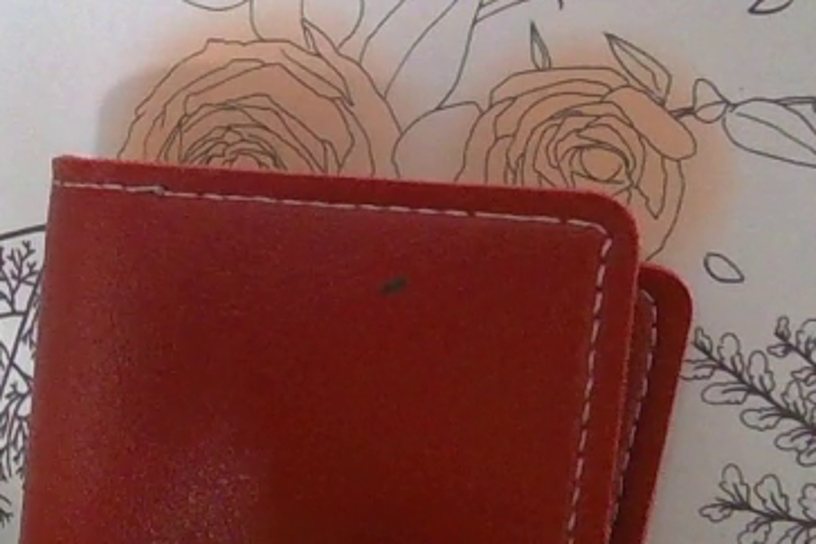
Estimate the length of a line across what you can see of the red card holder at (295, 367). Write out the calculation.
True span ≈ 6.8 cm
Edge pixels: (32, 428), (617, 468)
Span in the image = √((617 − 32)² + (468 − 428)²) = 586 px
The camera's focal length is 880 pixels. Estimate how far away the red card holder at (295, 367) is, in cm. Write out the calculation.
Distance from the camera = focal length × true span / span in the image = 880 × 6.8 / 586 = 10.2 cm
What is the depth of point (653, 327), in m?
0.098
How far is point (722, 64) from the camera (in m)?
0.099
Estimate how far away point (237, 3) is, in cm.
11.6
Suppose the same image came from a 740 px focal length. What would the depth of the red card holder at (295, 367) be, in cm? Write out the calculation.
Distance from the camera = focal length × true span / span in the image = 740 × 6.8 / 586 = 8.6 cm
